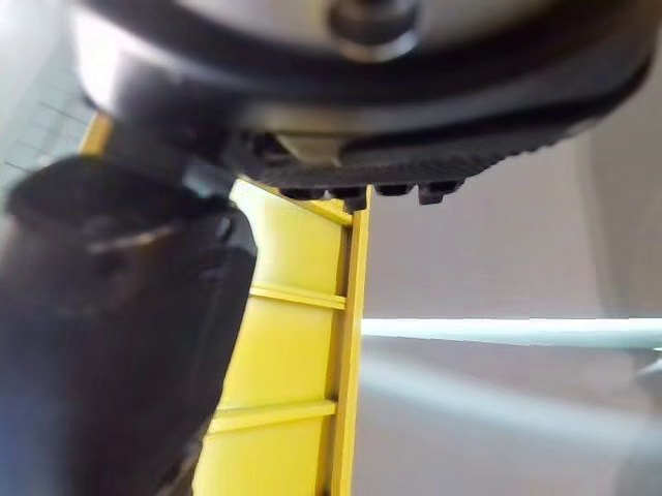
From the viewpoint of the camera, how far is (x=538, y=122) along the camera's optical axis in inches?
2.11

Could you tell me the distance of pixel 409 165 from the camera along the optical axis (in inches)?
2.58

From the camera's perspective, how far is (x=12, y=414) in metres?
0.041

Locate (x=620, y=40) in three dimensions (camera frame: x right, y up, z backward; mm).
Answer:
(40, 31, -44)

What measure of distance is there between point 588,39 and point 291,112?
44mm

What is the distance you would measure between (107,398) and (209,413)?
0.021 meters

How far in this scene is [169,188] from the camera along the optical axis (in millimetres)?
53

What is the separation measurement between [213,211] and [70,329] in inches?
1.08

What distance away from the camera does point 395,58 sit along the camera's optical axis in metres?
0.046

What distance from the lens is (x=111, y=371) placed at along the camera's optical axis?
4.7cm

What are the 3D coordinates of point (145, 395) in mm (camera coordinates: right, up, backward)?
(-31, -22, -50)

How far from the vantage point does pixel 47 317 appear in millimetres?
44

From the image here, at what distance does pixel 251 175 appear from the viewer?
6.6 cm

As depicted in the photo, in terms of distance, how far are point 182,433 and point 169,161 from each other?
48mm

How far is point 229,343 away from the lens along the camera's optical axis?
62 millimetres

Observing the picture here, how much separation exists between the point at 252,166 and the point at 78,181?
1.11 inches

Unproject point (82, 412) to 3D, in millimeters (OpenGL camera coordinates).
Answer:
(-37, -22, -45)

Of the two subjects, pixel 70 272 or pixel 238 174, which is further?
pixel 238 174
